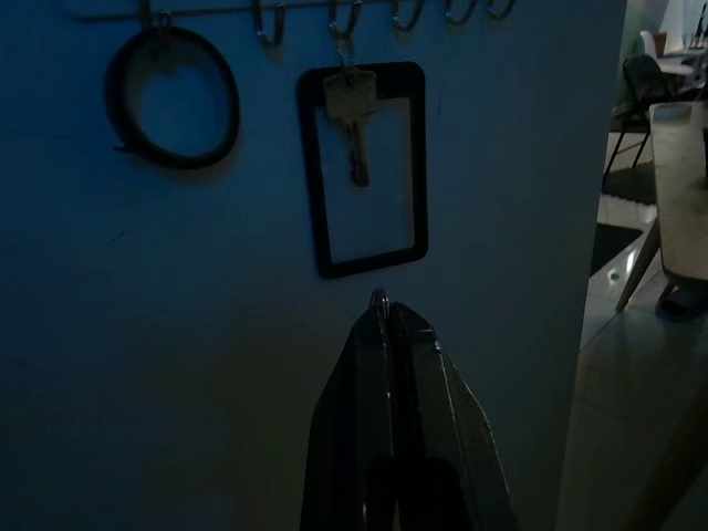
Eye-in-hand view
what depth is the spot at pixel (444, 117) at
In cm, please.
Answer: Maybe 22.5 centimeters.
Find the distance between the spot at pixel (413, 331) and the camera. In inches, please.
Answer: Roughly 3.6 inches from the viewpoint.
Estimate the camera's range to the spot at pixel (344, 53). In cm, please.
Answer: Depth: 18.3 centimeters.
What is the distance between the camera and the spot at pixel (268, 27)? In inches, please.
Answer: About 6.4 inches.
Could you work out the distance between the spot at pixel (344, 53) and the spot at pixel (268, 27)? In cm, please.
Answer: About 3.4 centimeters, straight-line.
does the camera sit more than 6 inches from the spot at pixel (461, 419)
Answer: nope
